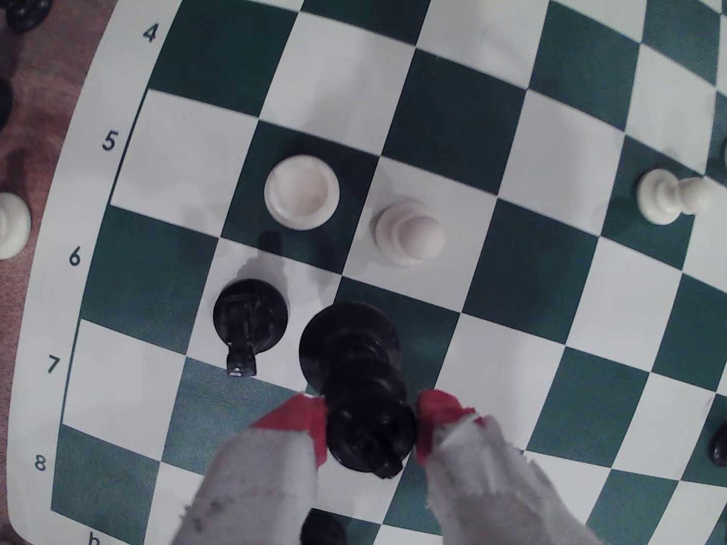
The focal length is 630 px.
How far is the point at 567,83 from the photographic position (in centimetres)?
18.2

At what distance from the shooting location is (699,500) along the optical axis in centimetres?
20.4

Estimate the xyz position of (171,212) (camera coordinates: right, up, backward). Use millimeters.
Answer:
(-56, 18, -176)

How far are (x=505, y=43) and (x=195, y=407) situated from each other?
14.8 cm

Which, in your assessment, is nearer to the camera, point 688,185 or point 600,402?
point 688,185

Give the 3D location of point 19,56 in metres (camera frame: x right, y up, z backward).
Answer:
(-0.116, 0.075, -0.167)

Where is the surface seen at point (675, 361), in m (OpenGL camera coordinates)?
(0.112, -0.031, -0.195)

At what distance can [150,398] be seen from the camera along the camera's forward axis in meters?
0.180

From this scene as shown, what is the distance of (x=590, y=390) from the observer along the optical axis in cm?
19.3

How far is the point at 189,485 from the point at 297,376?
52mm

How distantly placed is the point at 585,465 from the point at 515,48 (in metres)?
0.142

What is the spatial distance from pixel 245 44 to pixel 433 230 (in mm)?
80

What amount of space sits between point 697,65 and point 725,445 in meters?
0.146

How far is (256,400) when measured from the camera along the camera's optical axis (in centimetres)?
18.3

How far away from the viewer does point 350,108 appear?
0.582ft

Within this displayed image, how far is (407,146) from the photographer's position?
180 mm

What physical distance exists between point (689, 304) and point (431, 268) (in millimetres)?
97

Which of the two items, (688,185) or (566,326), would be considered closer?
(688,185)

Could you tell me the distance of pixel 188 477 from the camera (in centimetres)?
18.3

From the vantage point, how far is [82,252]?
0.571 feet
